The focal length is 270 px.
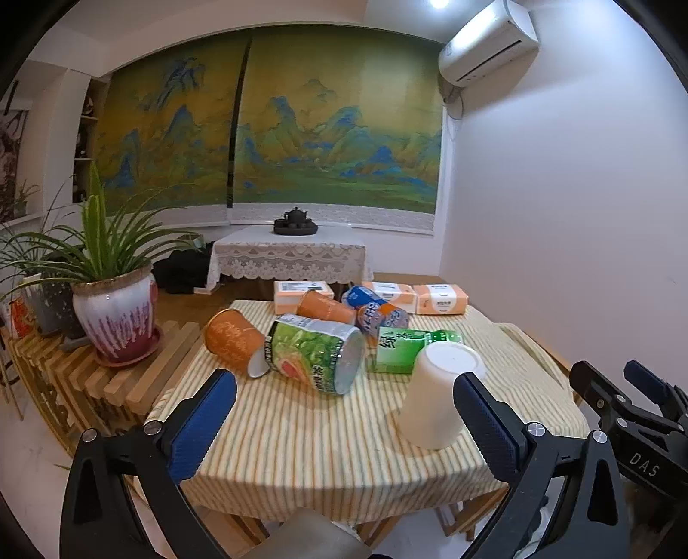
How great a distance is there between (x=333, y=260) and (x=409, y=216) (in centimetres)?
95.3

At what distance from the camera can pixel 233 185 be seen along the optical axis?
167.0 centimetres

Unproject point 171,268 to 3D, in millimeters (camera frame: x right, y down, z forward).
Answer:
(-1050, -146, 1342)

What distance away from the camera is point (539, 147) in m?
0.85

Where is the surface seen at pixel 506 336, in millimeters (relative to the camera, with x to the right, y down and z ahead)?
(332, 90, 473)

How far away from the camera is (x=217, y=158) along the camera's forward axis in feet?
5.15

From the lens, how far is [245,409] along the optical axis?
0.897ft

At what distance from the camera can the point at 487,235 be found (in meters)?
1.37

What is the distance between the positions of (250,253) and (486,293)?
4.264 feet

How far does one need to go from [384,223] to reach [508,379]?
1.68 meters

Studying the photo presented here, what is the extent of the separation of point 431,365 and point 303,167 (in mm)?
1777

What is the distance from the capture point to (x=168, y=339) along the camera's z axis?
16.58 inches

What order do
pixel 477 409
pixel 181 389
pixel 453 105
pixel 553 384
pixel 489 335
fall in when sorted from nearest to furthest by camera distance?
pixel 477 409
pixel 181 389
pixel 553 384
pixel 489 335
pixel 453 105

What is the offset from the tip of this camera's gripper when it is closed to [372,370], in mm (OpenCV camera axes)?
(38, 77, 238)

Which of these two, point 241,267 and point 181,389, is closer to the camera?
point 181,389

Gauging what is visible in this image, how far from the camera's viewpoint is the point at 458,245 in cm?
173.0

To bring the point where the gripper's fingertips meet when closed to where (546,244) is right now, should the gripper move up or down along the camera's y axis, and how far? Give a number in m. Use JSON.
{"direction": "up", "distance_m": 0.249}

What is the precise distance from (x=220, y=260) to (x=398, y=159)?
138.6cm

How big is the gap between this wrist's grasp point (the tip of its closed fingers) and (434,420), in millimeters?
155

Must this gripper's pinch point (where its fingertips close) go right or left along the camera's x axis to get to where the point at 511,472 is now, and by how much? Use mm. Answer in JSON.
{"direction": "right", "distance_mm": 51}

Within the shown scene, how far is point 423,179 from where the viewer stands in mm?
1783

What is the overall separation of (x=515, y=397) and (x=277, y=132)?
76.34 inches

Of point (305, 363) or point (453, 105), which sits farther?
point (453, 105)

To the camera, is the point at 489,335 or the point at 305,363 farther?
the point at 489,335

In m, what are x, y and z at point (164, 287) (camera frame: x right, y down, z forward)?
(-1.123, -0.035, 1.360)

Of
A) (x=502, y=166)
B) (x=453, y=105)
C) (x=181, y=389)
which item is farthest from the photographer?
(x=453, y=105)

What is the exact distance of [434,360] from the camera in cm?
23.1
